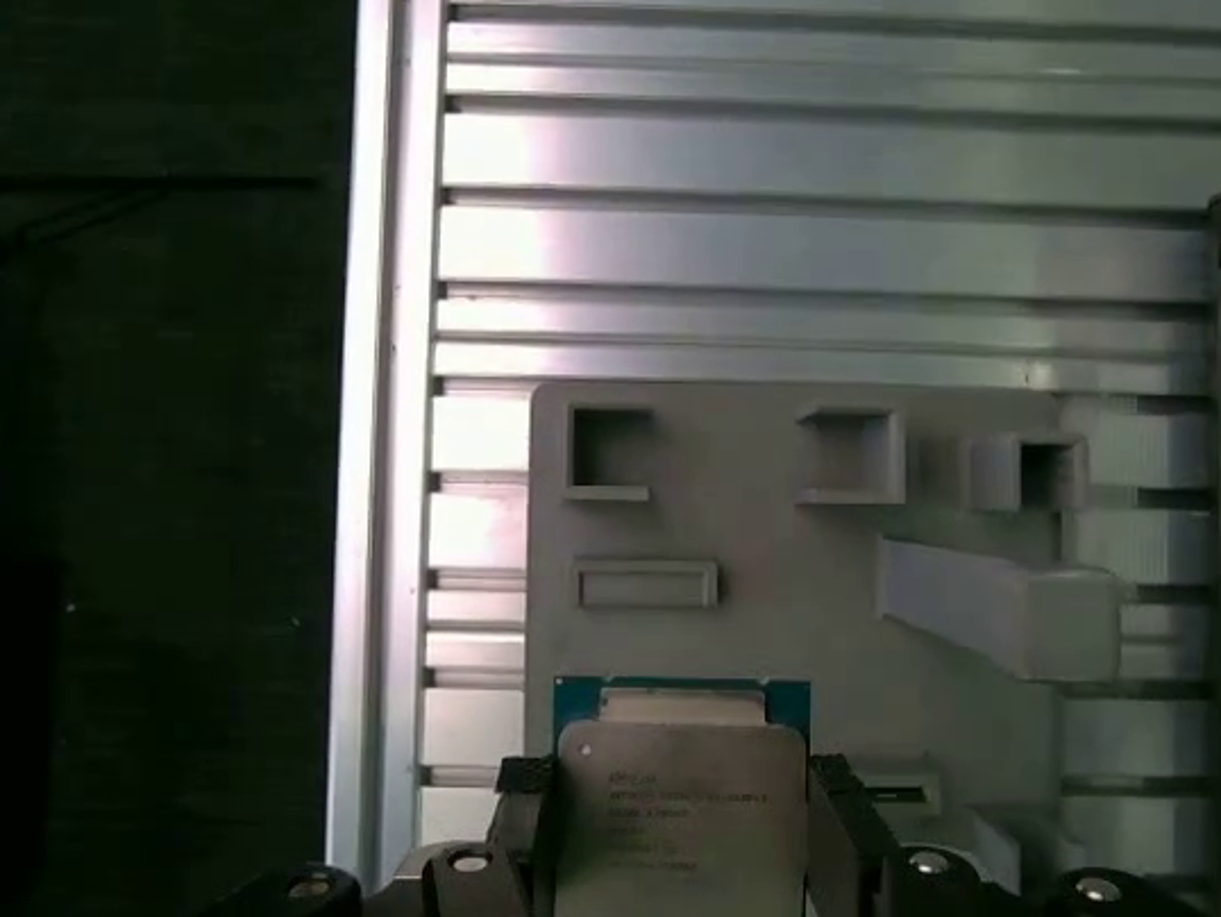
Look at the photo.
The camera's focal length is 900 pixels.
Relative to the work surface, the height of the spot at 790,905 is 8.6 inches.
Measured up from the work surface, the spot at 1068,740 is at 0.0 inches.
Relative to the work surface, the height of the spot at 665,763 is 8.5 inches.
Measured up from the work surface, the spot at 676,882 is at 8.6 inches.
